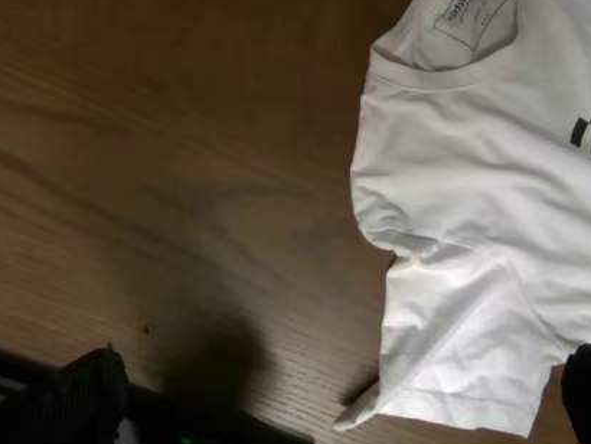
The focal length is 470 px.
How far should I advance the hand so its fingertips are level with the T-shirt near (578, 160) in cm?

26.5 cm

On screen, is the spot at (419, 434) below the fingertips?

yes

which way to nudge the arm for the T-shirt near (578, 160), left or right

right

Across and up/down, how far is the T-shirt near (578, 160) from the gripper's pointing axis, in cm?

right 17.8 cm / down 5.4 cm

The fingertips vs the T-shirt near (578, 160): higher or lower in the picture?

lower

